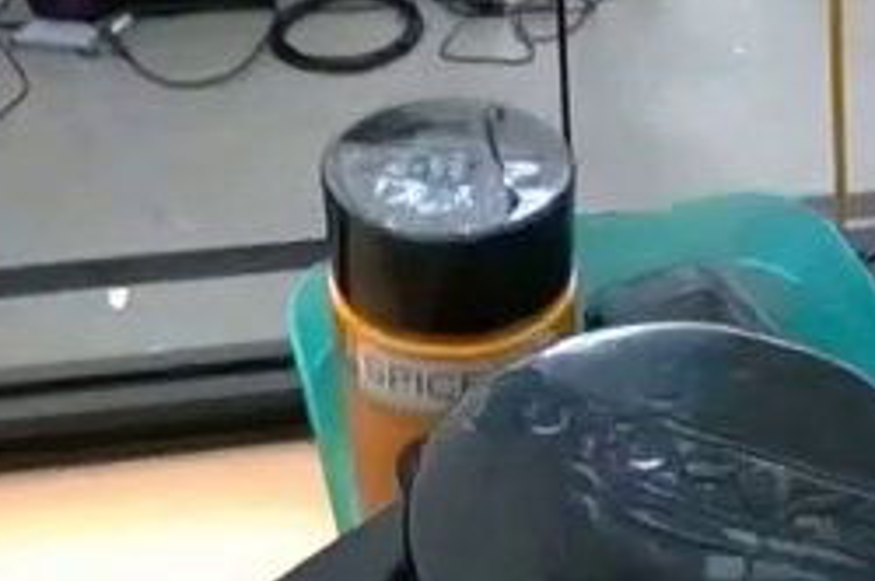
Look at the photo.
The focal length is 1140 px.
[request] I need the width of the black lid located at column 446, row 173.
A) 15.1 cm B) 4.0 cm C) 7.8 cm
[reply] B) 4.0 cm
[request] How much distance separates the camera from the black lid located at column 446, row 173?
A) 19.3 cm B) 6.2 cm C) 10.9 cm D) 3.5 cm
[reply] A) 19.3 cm
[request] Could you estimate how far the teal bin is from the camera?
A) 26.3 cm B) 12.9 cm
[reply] A) 26.3 cm
